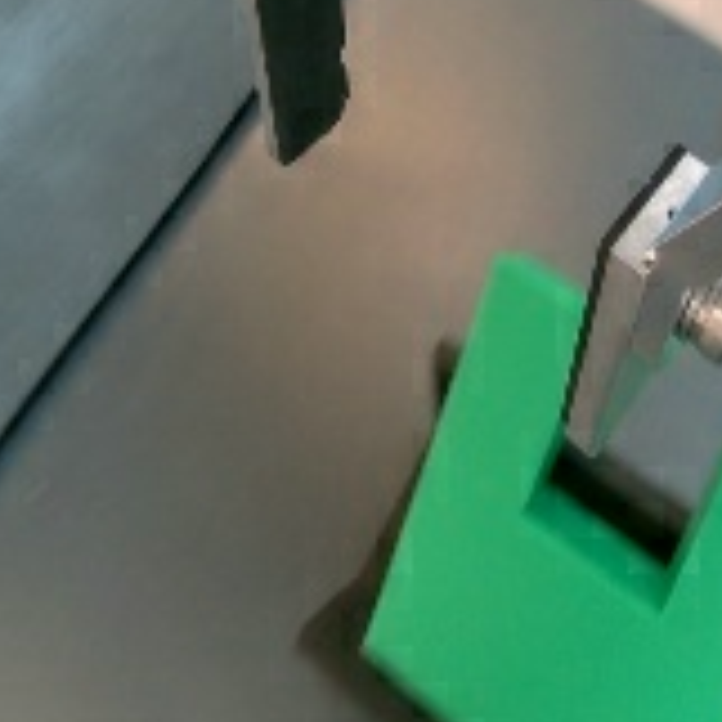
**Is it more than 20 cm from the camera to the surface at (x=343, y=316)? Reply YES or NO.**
YES

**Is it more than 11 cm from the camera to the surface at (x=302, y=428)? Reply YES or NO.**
YES

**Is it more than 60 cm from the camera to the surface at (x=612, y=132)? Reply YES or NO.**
NO

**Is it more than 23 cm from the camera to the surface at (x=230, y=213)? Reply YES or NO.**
YES

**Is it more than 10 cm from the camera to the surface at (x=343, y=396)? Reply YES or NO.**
YES

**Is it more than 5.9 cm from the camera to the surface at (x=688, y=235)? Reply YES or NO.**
YES

